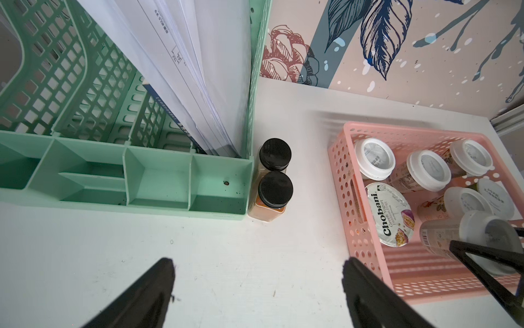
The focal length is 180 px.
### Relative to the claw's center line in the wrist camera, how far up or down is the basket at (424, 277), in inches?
8.9 down

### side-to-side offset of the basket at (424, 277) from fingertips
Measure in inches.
11.4 right

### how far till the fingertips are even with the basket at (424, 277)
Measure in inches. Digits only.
5.4

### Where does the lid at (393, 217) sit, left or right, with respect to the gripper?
right

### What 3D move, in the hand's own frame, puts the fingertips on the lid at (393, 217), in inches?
8.6 right, then 4.9 down, then 6.4 forward

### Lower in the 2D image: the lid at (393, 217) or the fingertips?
the fingertips

